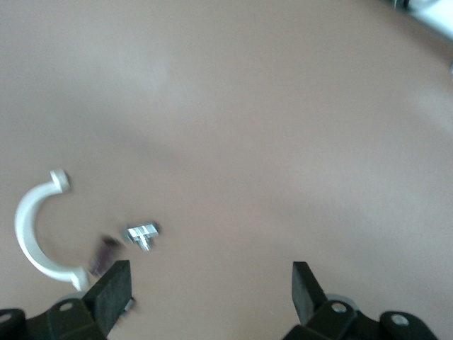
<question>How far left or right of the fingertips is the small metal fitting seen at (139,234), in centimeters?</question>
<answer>The left/right gap between the gripper fingers and the small metal fitting seen at (139,234) measures 13.9 cm to the left.</answer>
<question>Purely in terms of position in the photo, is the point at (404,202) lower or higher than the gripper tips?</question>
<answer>The point at (404,202) is higher in the photo.</answer>
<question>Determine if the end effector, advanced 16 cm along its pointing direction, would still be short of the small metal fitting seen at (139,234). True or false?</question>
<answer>true</answer>
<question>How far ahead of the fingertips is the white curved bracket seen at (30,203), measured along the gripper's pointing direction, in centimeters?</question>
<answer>Along the tool axis, the white curved bracket seen at (30,203) sits beyond the tool tip by 29.3 cm.</answer>
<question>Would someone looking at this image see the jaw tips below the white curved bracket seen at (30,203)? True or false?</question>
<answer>True.</answer>
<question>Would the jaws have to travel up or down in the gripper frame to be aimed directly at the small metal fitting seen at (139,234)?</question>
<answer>In the gripper's own frame, the vertical direction toward the small metal fitting seen at (139,234) is down.</answer>
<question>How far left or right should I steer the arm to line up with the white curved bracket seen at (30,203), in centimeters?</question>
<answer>The left/right displacement of the white curved bracket seen at (30,203) relative to the tool tip is 32.4 cm to the left.</answer>
